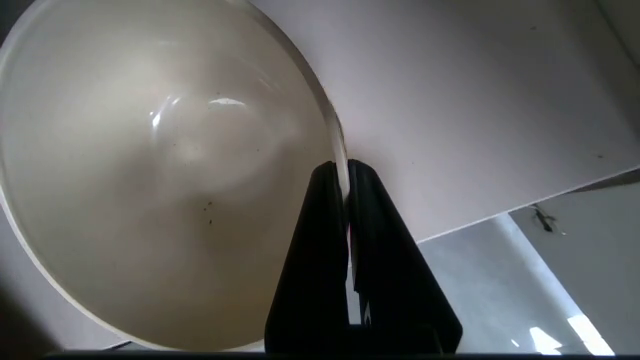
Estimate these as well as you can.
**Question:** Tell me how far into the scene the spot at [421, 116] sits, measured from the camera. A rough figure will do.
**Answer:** approx. 21 cm

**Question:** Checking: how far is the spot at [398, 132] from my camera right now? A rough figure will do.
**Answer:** approx. 22 cm

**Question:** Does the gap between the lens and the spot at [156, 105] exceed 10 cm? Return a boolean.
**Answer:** true

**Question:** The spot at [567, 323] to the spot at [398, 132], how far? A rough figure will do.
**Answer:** approx. 50 cm

